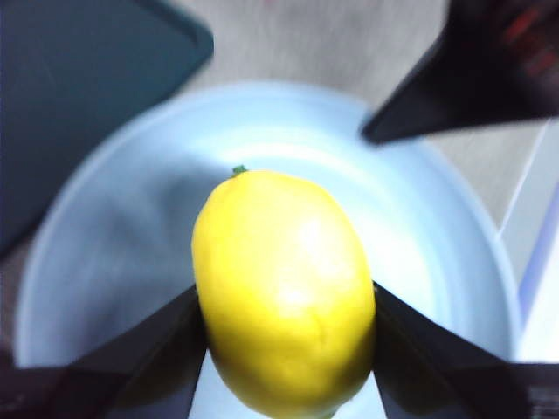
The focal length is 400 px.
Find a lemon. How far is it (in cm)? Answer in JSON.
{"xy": [284, 284], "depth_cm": 9.4}
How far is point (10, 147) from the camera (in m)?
0.258
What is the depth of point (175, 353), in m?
0.097
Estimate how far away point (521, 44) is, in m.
0.140
